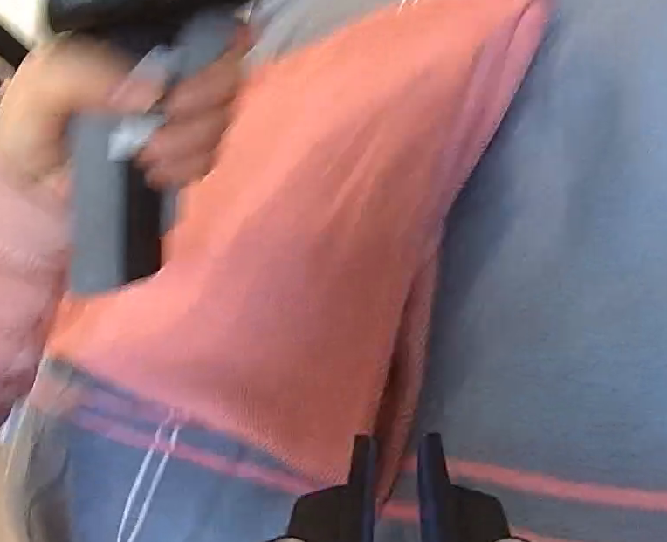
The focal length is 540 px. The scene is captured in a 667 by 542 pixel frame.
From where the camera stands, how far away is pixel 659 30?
0.192 metres

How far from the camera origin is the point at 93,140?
17.8 cm

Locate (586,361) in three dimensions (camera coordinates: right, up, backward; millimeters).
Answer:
(70, -25, -137)

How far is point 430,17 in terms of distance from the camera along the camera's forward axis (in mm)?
309

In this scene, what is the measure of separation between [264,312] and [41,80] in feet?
0.439

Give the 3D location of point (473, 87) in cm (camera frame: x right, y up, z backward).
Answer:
(6.2, 8.5, -22.9)

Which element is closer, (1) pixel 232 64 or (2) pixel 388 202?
(1) pixel 232 64

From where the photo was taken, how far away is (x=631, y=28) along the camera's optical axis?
20.4 cm

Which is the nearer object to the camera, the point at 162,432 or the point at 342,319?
the point at 342,319

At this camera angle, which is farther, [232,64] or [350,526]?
[232,64]

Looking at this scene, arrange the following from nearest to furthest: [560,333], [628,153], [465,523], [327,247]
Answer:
[465,523] < [560,333] < [628,153] < [327,247]

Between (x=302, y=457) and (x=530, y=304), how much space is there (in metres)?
0.092

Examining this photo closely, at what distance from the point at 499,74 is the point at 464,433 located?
0.541ft

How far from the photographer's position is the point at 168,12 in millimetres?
143

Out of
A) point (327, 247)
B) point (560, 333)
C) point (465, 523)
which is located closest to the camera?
point (465, 523)

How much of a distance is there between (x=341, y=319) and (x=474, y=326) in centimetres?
5.2

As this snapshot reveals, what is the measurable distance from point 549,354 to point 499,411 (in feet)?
0.073

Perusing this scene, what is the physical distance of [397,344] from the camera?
0.584ft

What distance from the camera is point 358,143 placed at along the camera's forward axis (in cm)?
26.2

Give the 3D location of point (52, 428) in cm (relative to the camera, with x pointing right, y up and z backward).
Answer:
(-21.0, -11.0, -34.5)

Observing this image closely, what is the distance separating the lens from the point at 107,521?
0.235m

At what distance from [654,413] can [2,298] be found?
0.273 meters

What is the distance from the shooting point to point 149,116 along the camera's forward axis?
0.177 meters
